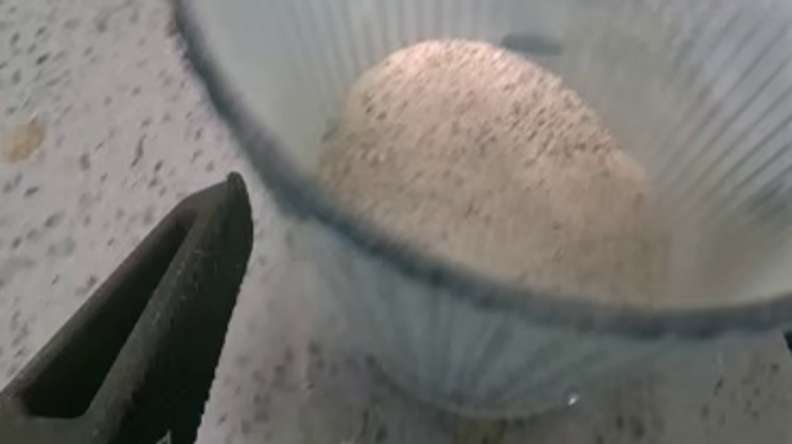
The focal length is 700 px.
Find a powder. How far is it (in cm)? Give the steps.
Location: (473, 157)
Edges: (348, 101), (669, 235)
Span in pixels = √((669 − 348)² + (235 − 101)²) = 348 px
True span ≈ 8.5 cm
Distance = focal length × true span ÷ span in pixels = 700 × 8.5 ÷ 348 = 17.1 cm
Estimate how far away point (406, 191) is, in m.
0.17
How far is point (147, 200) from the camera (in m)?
0.17
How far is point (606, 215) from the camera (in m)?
0.17
